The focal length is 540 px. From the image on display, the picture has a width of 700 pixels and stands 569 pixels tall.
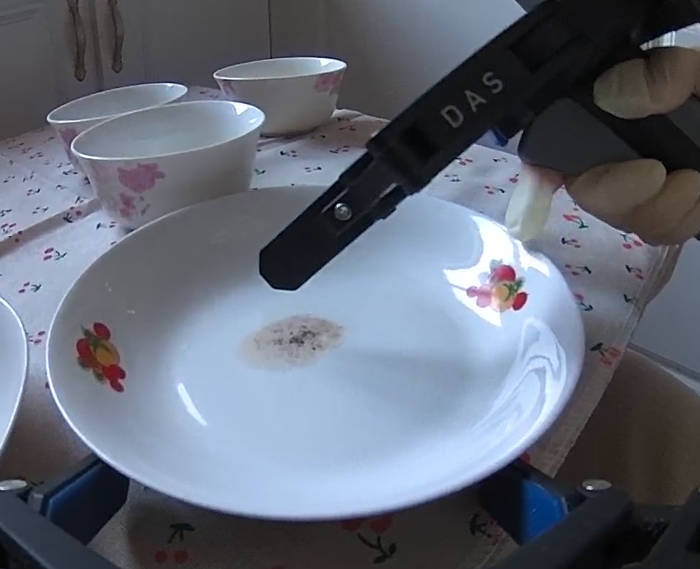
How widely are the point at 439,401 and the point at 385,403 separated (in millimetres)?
18

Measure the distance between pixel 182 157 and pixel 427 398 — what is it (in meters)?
0.158

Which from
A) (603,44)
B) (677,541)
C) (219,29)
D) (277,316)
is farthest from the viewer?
(219,29)

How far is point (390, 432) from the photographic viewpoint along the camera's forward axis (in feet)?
0.522

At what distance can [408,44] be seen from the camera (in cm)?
82.7

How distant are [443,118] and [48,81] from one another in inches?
30.12

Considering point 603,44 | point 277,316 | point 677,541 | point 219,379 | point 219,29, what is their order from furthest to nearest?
point 219,29 → point 277,316 → point 219,379 → point 603,44 → point 677,541

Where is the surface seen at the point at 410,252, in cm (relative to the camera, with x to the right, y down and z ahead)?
(2.6, -1.4, 22.9)

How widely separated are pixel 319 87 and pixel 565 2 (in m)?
0.295

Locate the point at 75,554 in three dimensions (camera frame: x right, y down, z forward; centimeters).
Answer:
(-4.1, 4.0, 6.5)

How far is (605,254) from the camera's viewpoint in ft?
0.884

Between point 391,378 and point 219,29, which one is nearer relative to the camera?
point 391,378

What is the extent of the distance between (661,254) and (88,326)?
0.293 meters

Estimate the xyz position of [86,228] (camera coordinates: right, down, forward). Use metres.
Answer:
(-0.156, -0.035, 0.293)

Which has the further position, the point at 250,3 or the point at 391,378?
the point at 250,3

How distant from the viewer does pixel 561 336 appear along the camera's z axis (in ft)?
0.515

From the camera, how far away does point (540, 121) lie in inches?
6.74

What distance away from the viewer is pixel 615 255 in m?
0.269

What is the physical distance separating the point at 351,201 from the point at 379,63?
0.808 m

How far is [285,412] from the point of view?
0.538 ft

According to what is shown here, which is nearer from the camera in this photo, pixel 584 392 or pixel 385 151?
pixel 385 151

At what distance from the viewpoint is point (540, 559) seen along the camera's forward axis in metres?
0.070

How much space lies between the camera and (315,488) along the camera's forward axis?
0.137 meters
